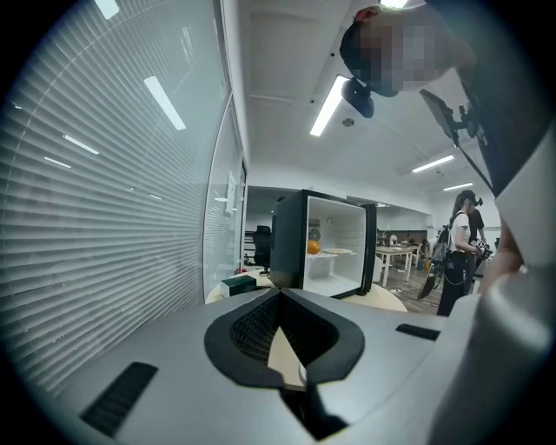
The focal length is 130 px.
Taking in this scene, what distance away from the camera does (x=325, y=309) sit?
7.2 centimetres

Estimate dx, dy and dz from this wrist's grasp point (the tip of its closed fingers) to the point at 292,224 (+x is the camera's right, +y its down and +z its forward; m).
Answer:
(0.049, -0.052, 0.431)

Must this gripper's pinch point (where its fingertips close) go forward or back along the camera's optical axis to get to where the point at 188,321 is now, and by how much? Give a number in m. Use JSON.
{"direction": "back", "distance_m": 0.057}

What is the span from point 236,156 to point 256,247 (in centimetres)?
177.8

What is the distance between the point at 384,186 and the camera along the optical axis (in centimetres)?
328.4

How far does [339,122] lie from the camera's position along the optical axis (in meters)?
2.273

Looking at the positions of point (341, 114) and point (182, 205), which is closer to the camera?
point (182, 205)

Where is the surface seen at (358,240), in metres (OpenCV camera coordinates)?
(0.432, 0.086, 0.645)

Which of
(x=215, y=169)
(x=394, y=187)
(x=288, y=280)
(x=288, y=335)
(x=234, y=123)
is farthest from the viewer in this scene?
(x=394, y=187)

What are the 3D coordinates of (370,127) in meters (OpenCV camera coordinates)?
(2.074, -2.196, 2.197)

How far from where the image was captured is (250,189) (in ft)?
10.050

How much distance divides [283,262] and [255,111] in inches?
115.01

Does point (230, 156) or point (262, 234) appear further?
point (262, 234)

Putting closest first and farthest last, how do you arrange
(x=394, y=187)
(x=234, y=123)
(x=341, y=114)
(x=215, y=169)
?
(x=215, y=169) → (x=234, y=123) → (x=341, y=114) → (x=394, y=187)

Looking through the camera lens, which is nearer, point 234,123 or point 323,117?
point 234,123

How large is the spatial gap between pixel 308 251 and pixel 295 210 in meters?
0.210

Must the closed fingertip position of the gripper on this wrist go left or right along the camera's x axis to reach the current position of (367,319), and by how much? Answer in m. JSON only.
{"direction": "right", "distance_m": 0.041}

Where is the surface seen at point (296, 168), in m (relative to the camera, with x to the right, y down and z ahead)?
(0.440, -1.370, 3.027)

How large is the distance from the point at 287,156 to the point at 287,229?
116.91 inches

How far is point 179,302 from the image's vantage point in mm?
525

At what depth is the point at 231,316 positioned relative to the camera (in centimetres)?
6.4

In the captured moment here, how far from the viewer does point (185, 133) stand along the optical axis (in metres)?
0.503

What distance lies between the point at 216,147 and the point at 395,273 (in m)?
4.795

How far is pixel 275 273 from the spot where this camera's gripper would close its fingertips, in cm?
61.8

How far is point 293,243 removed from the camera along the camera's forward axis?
522 mm

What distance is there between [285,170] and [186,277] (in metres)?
2.921

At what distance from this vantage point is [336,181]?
3.124 meters
